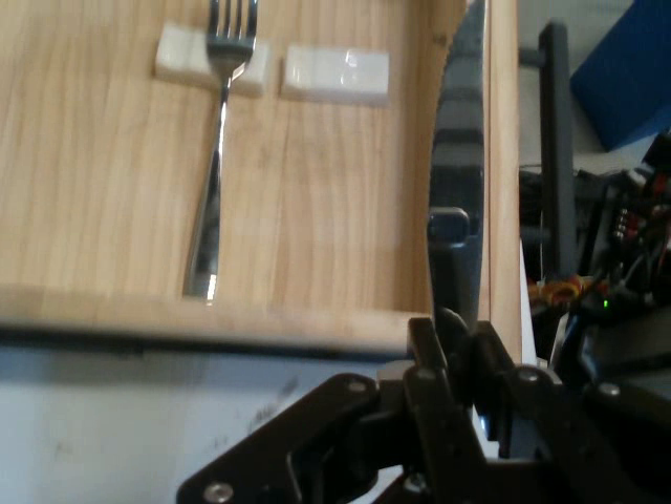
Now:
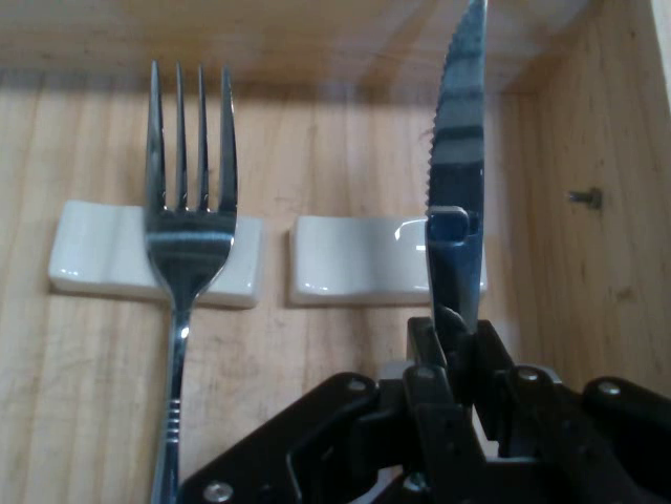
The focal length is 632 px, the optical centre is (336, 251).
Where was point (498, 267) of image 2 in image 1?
[400, 87]
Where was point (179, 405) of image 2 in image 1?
[221, 137]
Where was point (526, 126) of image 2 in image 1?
[425, 11]
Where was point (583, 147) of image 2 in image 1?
[445, 16]
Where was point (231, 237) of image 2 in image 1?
[252, 51]
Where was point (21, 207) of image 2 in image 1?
[135, 32]
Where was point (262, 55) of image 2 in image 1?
out of view
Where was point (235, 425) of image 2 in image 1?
[249, 153]
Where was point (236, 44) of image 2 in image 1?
out of view
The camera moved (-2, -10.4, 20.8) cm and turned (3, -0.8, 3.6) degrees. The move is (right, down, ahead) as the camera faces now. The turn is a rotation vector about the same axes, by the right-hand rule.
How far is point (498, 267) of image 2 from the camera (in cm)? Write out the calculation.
Match in image 1: (400, 87)
Lens distortion: small
Corrected for the turn = (400, 87) rotated by (-3, 0.8, -3.6) degrees = (399, 118)
Shift in y = 118 − 267 = -149 px
Pixels from centre = 118 − 251 = -133 px
Depth = (focal length × move down − pixels from centre × move ahead) / shift = (632 × (-10.4) − (-133) × 20.8) / (-149) = (-6572.8 − (-2766.4)) / (-149) = -3806.4 / (-149) = 25.5 cm
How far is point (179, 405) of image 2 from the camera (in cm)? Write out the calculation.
Match in image 1: (221, 137)
Lens distortion: small
Corrected for the turn = (221, 137) rotated by (-3, 0.8, -3.6) degrees = (225, 178)
Shift in y = 178 − 405 = -227 px
Pixels from centre = 178 − 251 = -73 px
Depth = (focal length × move down − pixels from centre × move ahead) / shift = (632 × (-10.4) − (-73) × 20.8) / (-227) = (-6572.8 − (-1518.4)) / (-227) = -5054.4 / (-227) = 22.3 cm
